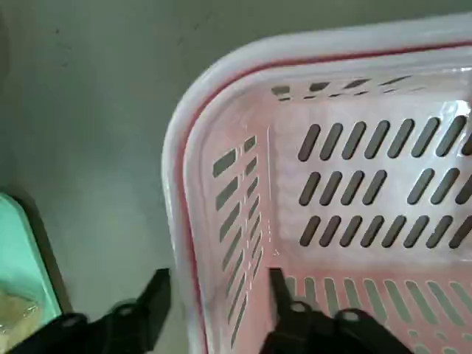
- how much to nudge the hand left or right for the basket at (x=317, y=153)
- right by 8 cm
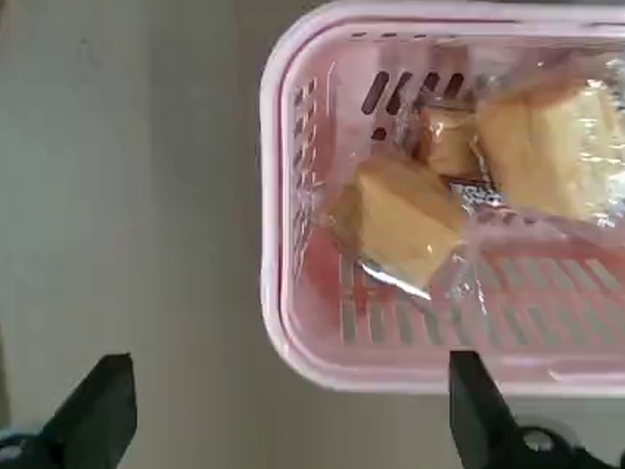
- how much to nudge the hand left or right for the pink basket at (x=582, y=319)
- right by 17 cm
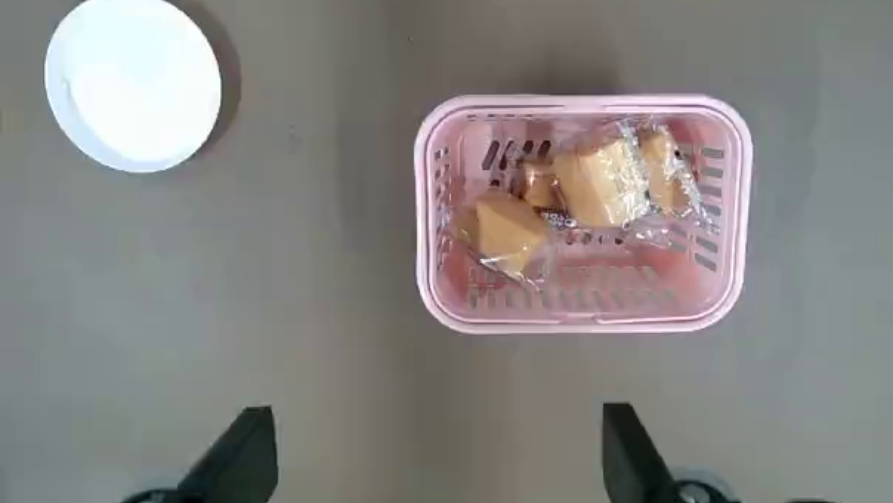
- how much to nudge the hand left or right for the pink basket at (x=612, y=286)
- right by 15 cm
